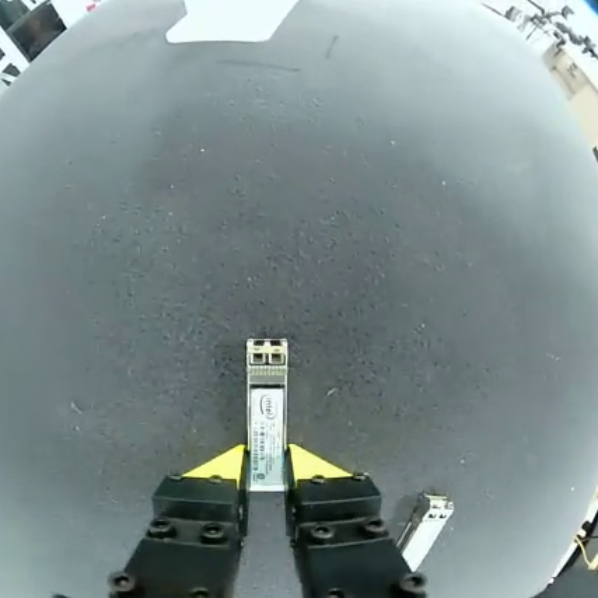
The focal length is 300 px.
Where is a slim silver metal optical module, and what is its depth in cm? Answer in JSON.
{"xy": [266, 355], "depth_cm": 10.4}
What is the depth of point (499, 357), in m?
0.106
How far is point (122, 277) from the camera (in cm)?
11.0
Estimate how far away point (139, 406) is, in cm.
10.6
